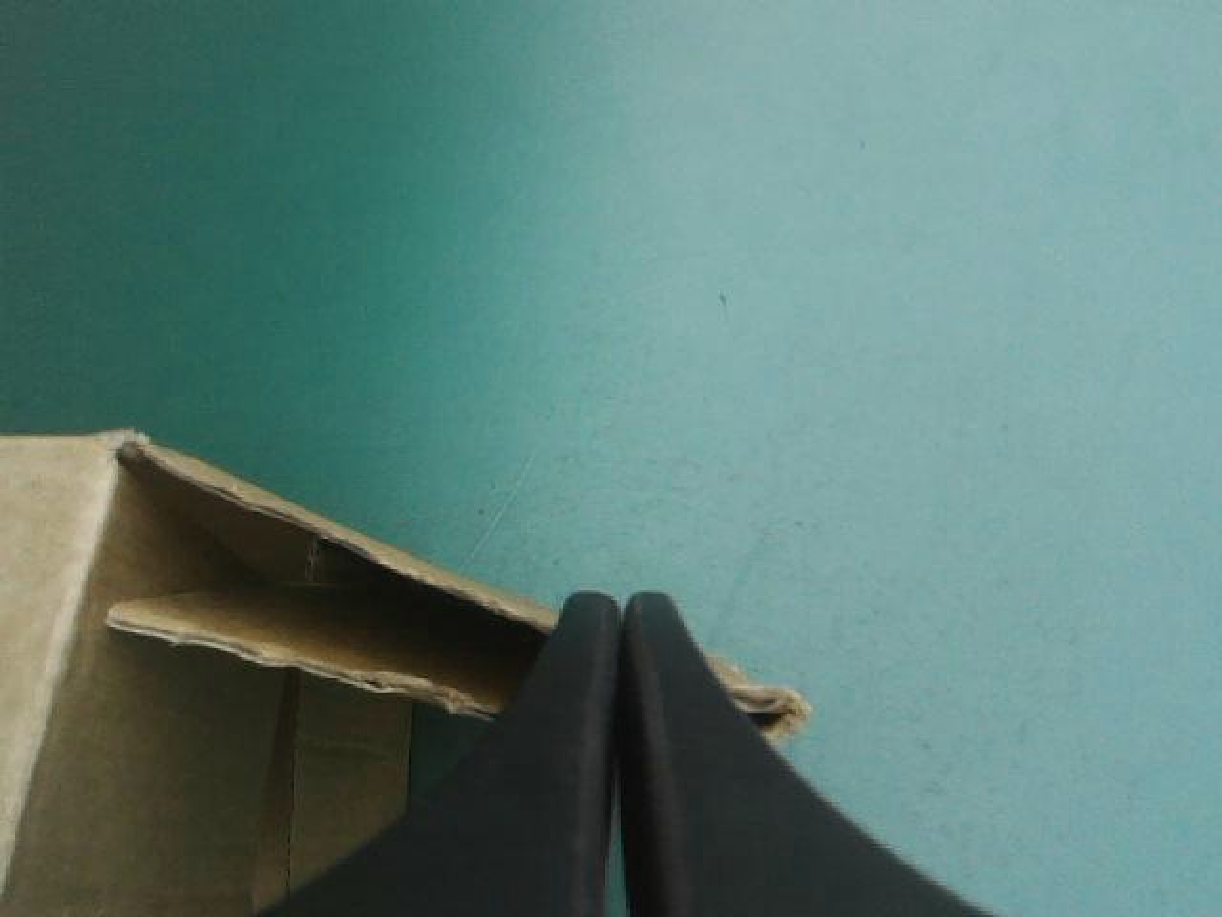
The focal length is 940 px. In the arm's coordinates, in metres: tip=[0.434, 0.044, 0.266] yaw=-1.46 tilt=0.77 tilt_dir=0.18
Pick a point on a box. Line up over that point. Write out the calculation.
Box: at (193, 633)
Going straight down, the gripper lands at: (642, 753)
Error right in the picture ≈ -0.058 m
Error up in the picture ≈ 0.003 m
Picture right, in the arm's axes = (cos(yaw), sin(yaw)) = (cos(-1.46), sin(-1.46)) = (0.111, -0.994)
Picture up, in the arm's axes = (-sin(yaw), cos(yaw)) = (0.994, 0.111)
Move = error right × picture right + error up × picture up = -0.058 × (0.111, -0.994) + 0.003 × (0.994, 0.111) = (-0.003, 0.058) m
Goal = tip + move = (0.434, 0.044) + (-0.003, 0.058) = (0.431, 0.102) m
Distance to move = √((-0.003)² + 0.058²) = 0.058 m
Lined up already (within 0.02 m)? 0.058 ≥ 0.02, so no
